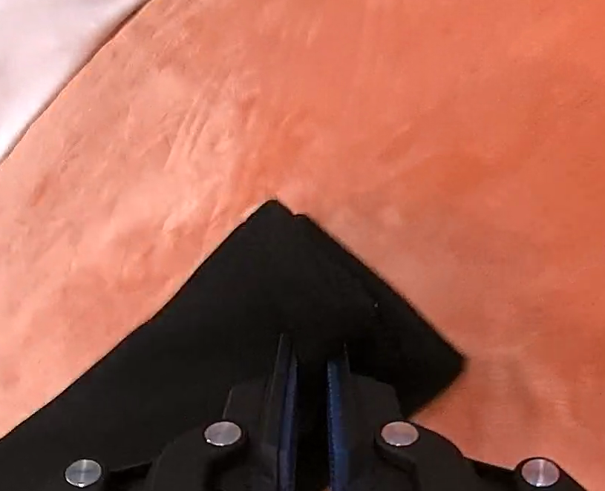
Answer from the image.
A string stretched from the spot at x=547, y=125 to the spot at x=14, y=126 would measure 105 cm.
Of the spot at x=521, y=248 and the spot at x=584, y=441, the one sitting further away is the spot at x=521, y=248.
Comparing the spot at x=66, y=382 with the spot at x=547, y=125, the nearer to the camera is the spot at x=547, y=125.
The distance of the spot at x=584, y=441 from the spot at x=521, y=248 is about 8 cm.
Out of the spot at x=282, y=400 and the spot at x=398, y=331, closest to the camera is the spot at x=282, y=400.
